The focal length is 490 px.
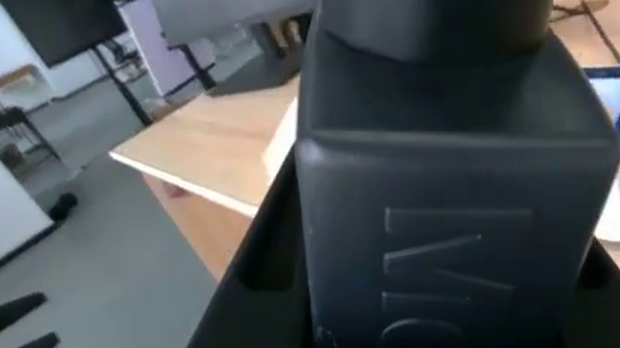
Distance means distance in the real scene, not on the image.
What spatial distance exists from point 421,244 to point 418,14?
0.094 ft

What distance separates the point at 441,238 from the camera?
59 millimetres

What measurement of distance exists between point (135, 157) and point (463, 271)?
0.996 meters

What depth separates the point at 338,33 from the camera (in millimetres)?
68

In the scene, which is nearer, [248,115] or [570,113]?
[570,113]

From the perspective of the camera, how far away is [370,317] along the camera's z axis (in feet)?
0.226

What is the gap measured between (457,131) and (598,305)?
4.4 centimetres

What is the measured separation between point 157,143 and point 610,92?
0.862m

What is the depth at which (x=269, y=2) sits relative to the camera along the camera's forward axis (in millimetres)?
959

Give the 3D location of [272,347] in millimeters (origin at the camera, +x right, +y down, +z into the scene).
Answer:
(-5, 25, 72)

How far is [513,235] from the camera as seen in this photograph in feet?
0.190

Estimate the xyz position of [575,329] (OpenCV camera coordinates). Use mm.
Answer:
(40, 24, 70)

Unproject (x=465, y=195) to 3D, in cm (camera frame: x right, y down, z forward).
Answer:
(1.8, 0.2, 5.5)

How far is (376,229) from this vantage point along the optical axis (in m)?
0.060

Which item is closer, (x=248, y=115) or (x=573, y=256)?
(x=573, y=256)

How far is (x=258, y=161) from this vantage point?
0.681 meters

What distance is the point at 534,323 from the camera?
67mm

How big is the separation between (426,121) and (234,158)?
27.05 inches

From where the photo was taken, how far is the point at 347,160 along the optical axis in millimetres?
54

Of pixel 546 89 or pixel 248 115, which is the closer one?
pixel 546 89
